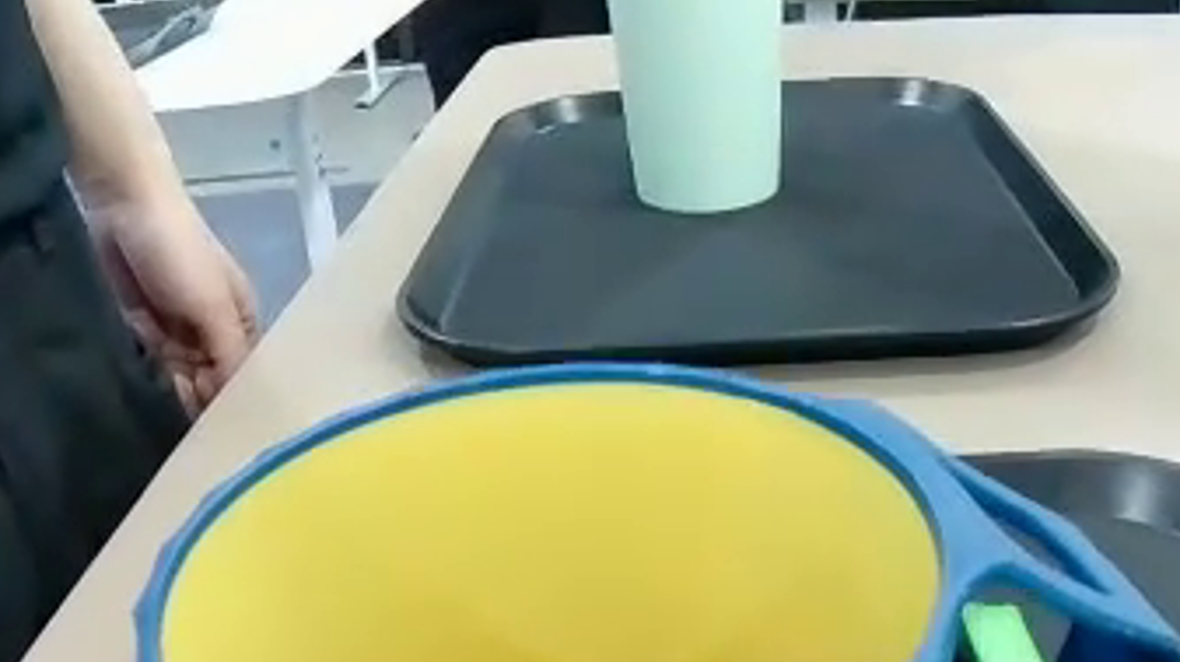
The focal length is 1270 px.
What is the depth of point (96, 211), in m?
0.563
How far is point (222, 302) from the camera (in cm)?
58.3
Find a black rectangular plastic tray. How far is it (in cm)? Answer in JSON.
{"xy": [915, 236], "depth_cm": 50.1}
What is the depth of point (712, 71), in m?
0.527
